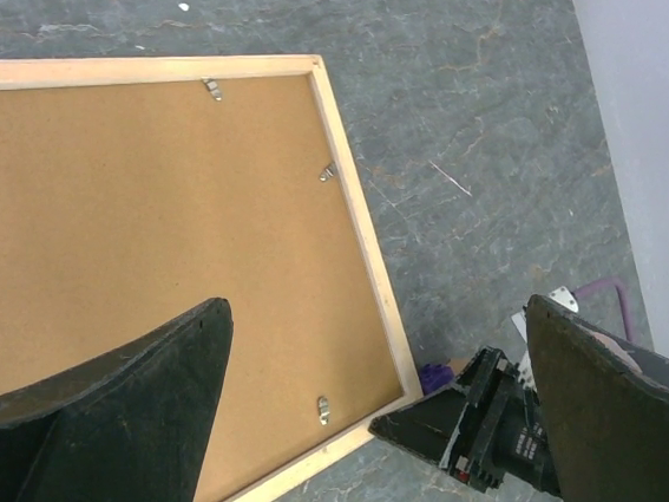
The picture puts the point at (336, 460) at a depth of 43.3 centimeters.
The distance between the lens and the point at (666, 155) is 72.8 centimeters.
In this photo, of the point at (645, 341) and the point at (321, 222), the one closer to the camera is the point at (321, 222).
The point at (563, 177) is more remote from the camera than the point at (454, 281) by 14.2 centimeters.
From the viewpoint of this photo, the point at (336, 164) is 46.7 centimeters away.
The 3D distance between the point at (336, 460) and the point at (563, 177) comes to 48.7 centimeters.
